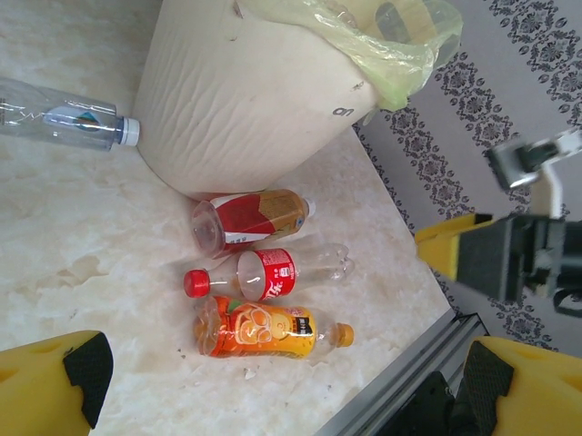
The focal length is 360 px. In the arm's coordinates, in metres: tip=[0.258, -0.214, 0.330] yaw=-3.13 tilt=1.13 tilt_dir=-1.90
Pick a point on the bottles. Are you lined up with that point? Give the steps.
Bottles: pixel (265, 273)
Spot straight below the gripper: (82, 416)
Offset right in the image ≈ 0.142 m
Offset up in the image ≈ 0.149 m
Image right, in the arm's axes = (cos(yaw), sin(yaw)) = (cos(-3.13), sin(-3.13)) = (-1.000, -0.012)
Image up, in the arm's axes = (-sin(yaw), cos(yaw)) = (0.012, -1.000)
Move = offset right × image right + offset up × image up = 0.142 × (-1.000, -0.012) + 0.149 × (0.012, -1.000) = (-0.140, -0.151) m
Target = tip + move = (0.258, -0.214) + (-0.140, -0.151) = (0.118, -0.365) m
Distance to move = √((-0.140)² + (-0.151)²) = 0.206 m
Lined up (within 0.02 m)? 0.206 ≥ 0.02, so no
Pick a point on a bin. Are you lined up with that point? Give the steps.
Bin: pixel (246, 91)
Spot straight below the gripper: (82, 416)
Offset right in the image ≈ 0.029 m
Offset up in the image ≈ 0.238 m
Image right, in the arm's axes = (cos(yaw), sin(yaw)) = (cos(-3.13), sin(-3.13)) = (-1.000, -0.012)
Image up, in the arm's axes = (-sin(yaw), cos(yaw)) = (0.012, -1.000)
Move = offset right × image right + offset up × image up = 0.029 × (-1.000, -0.012) + 0.238 × (0.012, -1.000) = (-0.026, -0.238) m
Target = tip + move = (0.258, -0.214) + (-0.026, -0.238) = (0.232, -0.452) m
Distance to move = √((-0.026)² + (-0.238)²) = 0.239 m
Lined up (within 0.02 m)? 0.239 ≥ 0.02, so no
